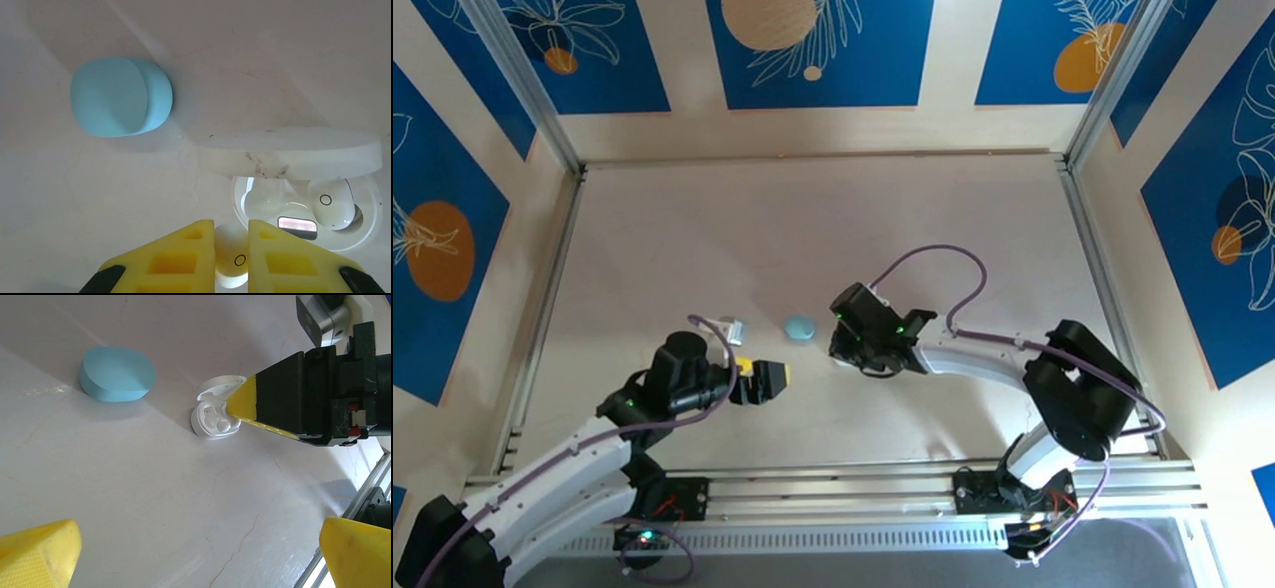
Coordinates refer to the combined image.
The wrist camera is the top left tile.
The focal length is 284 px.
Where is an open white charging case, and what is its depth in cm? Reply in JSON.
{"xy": [364, 226], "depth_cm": 10.0}
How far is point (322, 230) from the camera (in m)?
0.107
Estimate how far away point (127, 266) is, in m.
0.064
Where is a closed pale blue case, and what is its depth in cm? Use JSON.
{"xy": [120, 96], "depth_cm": 13.7}
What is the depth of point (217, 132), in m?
0.144
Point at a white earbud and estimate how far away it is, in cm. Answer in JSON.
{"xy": [232, 259], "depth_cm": 8.2}
